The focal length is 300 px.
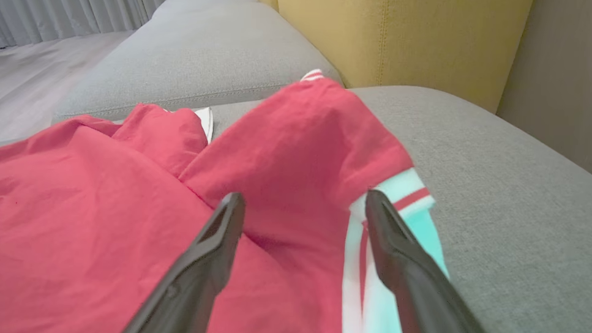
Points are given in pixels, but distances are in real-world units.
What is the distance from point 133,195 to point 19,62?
312.2cm

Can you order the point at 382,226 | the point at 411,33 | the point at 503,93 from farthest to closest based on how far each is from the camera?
the point at 503,93 → the point at 411,33 → the point at 382,226

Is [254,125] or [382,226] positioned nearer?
[382,226]

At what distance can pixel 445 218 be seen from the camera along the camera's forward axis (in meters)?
0.197

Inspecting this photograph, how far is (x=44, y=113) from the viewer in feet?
4.638

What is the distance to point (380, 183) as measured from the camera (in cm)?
12.0

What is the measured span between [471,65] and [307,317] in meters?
0.579

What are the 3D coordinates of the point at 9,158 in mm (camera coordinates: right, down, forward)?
(-260, -7, 270)

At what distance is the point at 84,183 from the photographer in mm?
226

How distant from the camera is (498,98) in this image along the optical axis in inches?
24.14

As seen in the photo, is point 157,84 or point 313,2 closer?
point 157,84

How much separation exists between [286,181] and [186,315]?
90 millimetres

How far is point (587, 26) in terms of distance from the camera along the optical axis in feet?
1.487

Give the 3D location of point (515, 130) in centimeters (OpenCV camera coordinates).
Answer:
(23.8, -4.0, 32.1)

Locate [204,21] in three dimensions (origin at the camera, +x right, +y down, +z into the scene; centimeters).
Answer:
(-27.8, -43.8, 92.9)

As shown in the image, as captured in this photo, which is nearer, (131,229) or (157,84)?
(131,229)

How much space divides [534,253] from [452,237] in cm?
4.7

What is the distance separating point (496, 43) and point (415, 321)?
634 mm

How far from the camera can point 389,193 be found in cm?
11.7

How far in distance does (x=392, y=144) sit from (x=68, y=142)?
0.961ft

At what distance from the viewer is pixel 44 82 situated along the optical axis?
6.011ft

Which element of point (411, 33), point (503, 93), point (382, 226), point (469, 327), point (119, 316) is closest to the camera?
point (469, 327)

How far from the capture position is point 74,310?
143mm
